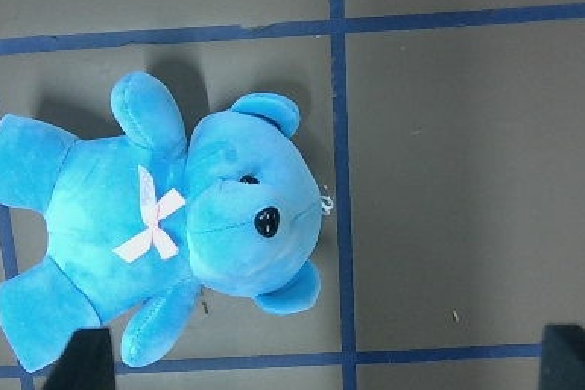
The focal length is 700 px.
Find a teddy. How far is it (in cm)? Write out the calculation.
Pixel: (157, 217)
Edges: (112, 89), (182, 331)
Apparent size = √((182 − 112)² + (331 − 89)²) = 252 px
True size ≈ 15.5 cm
Distance from the camera = focal length × true size ÷ apparent size = 700 × 15.5 ÷ 252 = 43.1 cm
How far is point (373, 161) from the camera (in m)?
0.472
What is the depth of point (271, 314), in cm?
48.9
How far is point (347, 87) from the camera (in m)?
0.466
